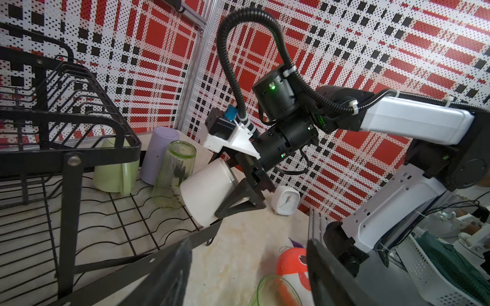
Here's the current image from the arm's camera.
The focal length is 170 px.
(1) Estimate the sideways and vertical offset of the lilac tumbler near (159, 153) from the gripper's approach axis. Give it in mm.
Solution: Left by 222 millimetres, down by 111 millimetres.
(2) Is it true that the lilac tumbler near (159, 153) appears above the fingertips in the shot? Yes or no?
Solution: Yes.
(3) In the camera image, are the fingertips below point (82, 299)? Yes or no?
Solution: No.
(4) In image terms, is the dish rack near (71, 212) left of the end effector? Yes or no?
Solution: Yes.
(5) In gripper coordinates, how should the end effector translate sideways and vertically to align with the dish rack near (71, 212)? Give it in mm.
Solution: Left by 159 millimetres, down by 27 millimetres.
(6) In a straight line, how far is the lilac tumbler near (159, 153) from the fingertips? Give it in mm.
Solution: 404 millimetres.
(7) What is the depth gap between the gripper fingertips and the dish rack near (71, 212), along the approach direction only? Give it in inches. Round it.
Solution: 2 inches.
